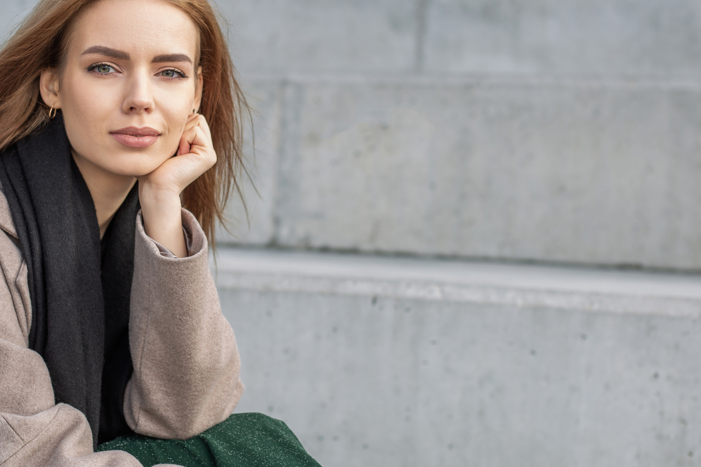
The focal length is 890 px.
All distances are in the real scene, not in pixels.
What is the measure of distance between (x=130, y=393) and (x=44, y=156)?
1.67ft

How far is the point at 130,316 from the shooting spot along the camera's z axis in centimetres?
177

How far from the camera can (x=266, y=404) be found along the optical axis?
2924mm

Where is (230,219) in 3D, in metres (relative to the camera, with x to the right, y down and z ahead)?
(-0.39, -0.05, 2.89)

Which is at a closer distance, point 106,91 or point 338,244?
point 106,91

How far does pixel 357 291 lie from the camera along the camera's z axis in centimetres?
284

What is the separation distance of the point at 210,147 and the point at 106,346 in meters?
0.47

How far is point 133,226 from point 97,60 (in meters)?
0.38

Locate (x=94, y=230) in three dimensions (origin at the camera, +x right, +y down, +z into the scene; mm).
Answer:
(-494, -6, 1704)

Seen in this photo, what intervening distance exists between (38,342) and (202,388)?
357mm

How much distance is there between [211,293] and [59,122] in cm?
44

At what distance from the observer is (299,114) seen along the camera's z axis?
3520mm

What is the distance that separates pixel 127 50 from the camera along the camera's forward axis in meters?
1.66

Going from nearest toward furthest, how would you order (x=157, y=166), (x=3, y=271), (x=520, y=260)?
(x=3, y=271) → (x=157, y=166) → (x=520, y=260)

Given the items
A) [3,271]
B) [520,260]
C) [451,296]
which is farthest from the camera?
[520,260]

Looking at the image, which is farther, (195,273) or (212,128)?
(212,128)

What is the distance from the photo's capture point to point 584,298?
9.08 feet

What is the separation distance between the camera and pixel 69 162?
5.46 feet

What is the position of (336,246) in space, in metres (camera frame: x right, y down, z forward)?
(-0.06, 0.05, 3.48)

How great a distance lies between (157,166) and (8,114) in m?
0.30

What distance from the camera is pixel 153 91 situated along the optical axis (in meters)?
1.69

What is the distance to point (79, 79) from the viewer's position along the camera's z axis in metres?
1.66

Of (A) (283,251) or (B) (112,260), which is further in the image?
(A) (283,251)
